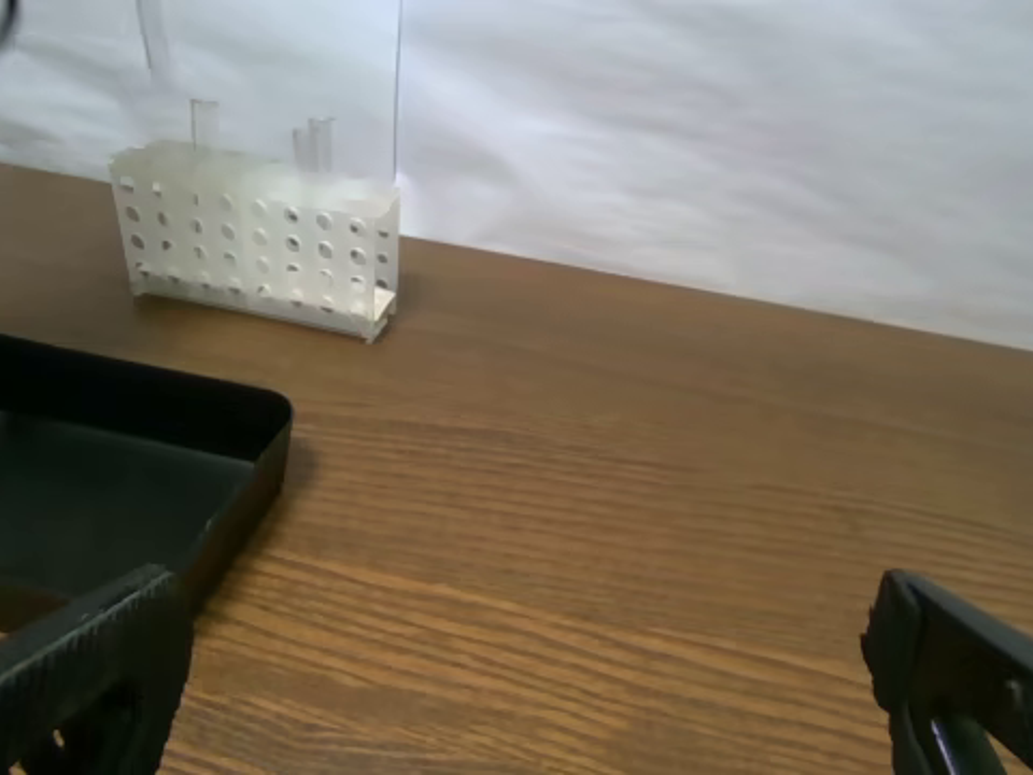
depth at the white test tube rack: 46.0 cm
